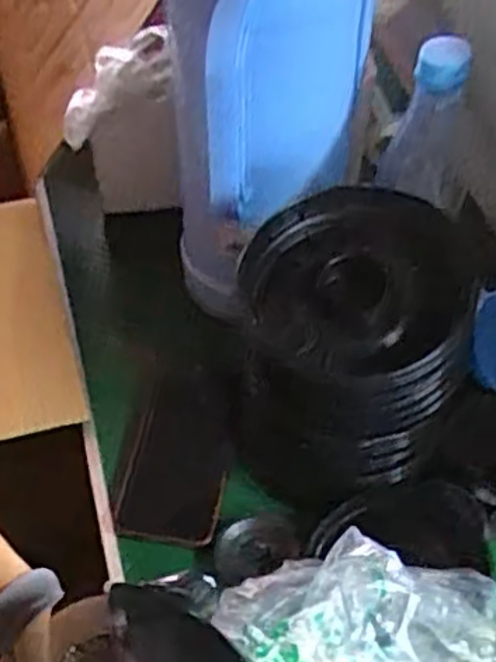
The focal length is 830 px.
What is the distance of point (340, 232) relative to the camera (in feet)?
1.860

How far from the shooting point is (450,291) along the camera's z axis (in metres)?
0.517

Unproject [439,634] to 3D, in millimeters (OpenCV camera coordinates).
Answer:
(112, 176, 469)

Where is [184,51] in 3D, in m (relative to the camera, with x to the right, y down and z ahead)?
(-0.047, -0.193, 0.646)

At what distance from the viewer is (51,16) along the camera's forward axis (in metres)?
0.800

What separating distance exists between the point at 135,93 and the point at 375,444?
0.363 metres

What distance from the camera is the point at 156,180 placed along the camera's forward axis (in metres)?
0.778

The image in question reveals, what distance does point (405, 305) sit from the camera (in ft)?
1.723

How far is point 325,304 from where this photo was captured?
0.550 meters

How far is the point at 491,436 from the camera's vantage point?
62.4 centimetres

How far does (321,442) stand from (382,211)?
151 mm

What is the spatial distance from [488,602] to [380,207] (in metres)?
0.258

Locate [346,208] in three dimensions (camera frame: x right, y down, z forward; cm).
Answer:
(6.1, -7.3, 56.4)

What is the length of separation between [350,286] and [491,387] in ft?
0.599

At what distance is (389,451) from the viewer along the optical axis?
0.565 metres

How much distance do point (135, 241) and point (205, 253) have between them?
139 mm

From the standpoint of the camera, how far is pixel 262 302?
561 mm
